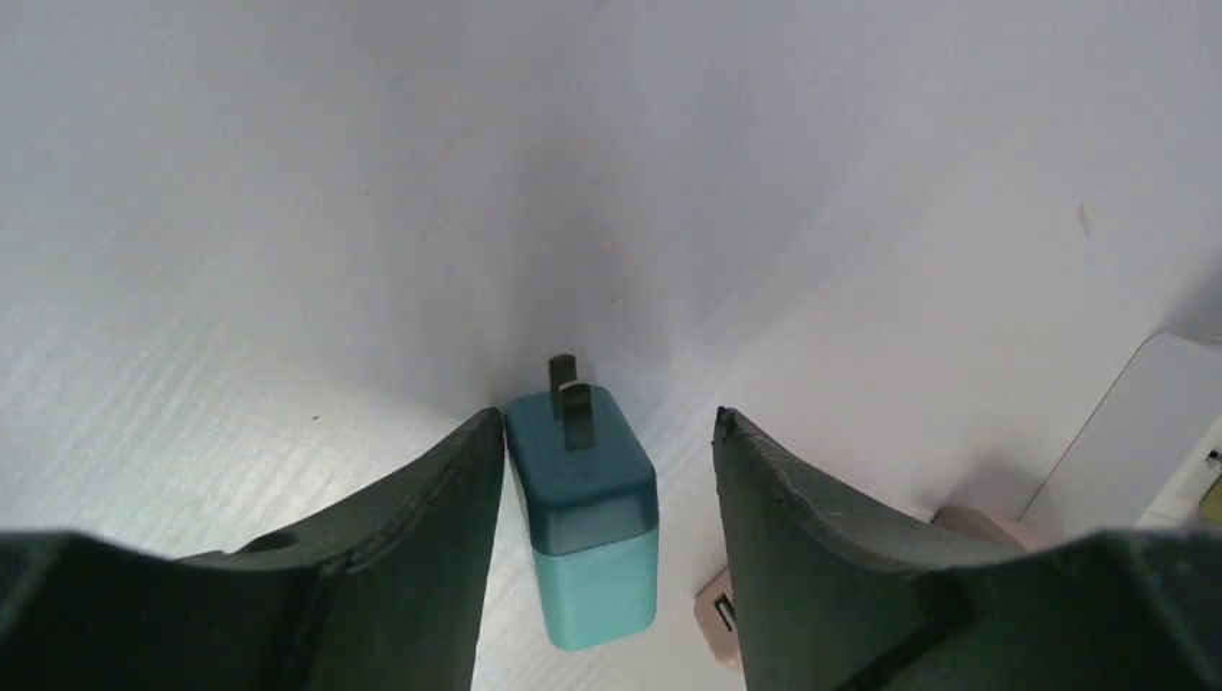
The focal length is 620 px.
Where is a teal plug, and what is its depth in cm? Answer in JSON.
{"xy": [582, 468], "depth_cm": 13.1}
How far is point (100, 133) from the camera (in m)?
0.106
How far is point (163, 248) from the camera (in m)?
0.116
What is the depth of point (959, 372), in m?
0.193
